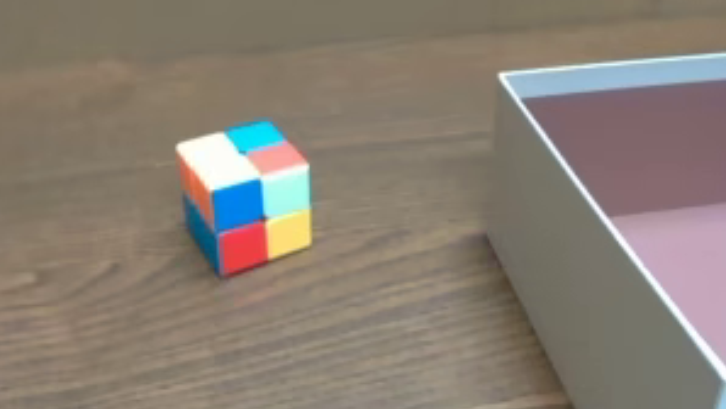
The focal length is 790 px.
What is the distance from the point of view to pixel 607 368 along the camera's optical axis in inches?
11.07

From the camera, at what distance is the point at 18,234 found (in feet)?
1.356

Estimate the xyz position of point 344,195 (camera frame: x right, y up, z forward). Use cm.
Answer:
(-1.0, 0.5, 44.1)

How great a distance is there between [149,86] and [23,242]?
17.9cm

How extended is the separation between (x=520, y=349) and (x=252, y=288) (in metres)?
0.126

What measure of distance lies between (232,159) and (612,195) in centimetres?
19.6

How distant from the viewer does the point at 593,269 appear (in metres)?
0.281

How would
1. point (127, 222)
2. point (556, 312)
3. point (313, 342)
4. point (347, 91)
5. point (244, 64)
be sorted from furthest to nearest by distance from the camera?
point (244, 64) → point (347, 91) → point (127, 222) → point (313, 342) → point (556, 312)

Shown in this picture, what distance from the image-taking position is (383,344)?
35.0 cm

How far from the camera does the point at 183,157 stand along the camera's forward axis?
379mm

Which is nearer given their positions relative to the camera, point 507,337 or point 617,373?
point 617,373

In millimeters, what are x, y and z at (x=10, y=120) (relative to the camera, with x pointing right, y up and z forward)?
(-230, 55, 515)

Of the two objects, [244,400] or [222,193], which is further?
[222,193]

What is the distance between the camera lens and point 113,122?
511 mm

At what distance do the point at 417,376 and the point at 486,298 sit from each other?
0.058m

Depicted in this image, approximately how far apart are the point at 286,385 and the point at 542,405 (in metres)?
0.103

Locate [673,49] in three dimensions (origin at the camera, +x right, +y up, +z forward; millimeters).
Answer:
(241, 120, 602)

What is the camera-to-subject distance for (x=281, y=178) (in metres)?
0.370

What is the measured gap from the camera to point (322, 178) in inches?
17.92

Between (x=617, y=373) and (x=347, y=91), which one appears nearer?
(x=617, y=373)

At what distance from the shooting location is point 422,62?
587 millimetres

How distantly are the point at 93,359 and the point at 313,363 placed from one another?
9.3cm

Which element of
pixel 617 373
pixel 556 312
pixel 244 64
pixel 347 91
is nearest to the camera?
pixel 617 373
